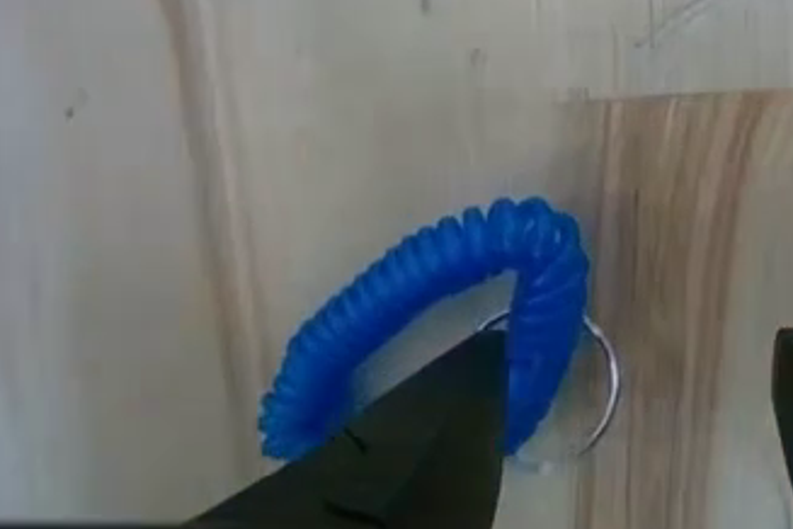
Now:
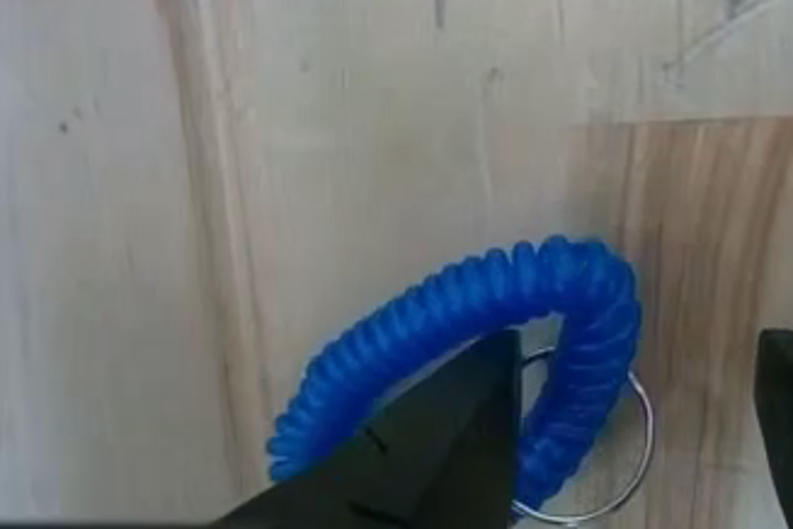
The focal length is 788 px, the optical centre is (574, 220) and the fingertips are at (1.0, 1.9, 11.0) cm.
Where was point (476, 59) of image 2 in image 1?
[459, 41]
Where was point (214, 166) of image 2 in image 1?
[214, 151]
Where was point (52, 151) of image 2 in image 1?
[58, 141]
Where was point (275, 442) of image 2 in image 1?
[264, 419]
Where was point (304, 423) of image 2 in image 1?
[289, 398]
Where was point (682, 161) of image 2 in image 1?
[655, 134]
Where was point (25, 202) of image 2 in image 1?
[32, 190]
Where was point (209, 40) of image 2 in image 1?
[208, 29]
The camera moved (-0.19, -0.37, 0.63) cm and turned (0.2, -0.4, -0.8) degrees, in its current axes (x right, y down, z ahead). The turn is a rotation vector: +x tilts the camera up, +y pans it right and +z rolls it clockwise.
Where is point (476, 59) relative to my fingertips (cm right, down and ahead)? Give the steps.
In image 1: (459, 41)
Lens distortion: small
With the camera's turn undone = (459, 41) rotated by (-0.2, 0.4, 0.8) degrees = (467, 43)
Shift in y = 43 - 59 = -16 px
Pixels from centre = 43 - 220 = -177 px
Depth = (focal length × move down - pixels from centre × move ahead) / shift = (788 × (-0.37) - (-177) × 0.63) / (-16) = (-291.56 - (-111.51)) / (-16) = -180.05 / (-16) = 11.3 cm
Right of the camera = (x - centre x) × depth / focal length = (476 - 574) × 11.3 / 788 = -1.4 cm
Down from the camera = (y - centre y) × depth / focal length = (59 - 220) × 11.3 / 788 = -2.3 cm
Offset = (right, down, depth) - fingertips = (-1.4, -2.3, 11.3) - (1.0, 1.9, 11.0) = (-2.4, -4.2, 0.3) cm
Would the fingertips close on that exact spot? no
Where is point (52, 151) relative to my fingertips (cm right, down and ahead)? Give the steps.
In image 1: (58, 141)
Lens distortion: small
With the camera's turn undone = (58, 141) rotated by (-0.2, 0.4, 0.8) degrees = (67, 137)
Shift in x = 67 - 52 = 15 px
Pixels from centre = 67 - 574 = -507 px
Depth = (focal length × move right - pixels from centre × move ahead) / shift = (788 × (-0.19) - (-507) × 0.63) / 15 = (-149.72 - (-319.41)) / 15 = 169.69 / 15 = 11.3 cm
Right of the camera = (x - centre x) × depth / focal length = (52 - 574) × 11.3 / 788 = -7.5 cm
Down from the camera = (y - centre y) × depth / focal length = (151 - 220) × 11.3 / 788 = -1.0 cm
Offset = (right, down, depth) - fingertips = (-7.5, -1.0, 11.3) - (1.0, 1.9, 11.0) = (-8.5, -2.9, 0.3) cm
Would the fingertips close on that exact spot? no
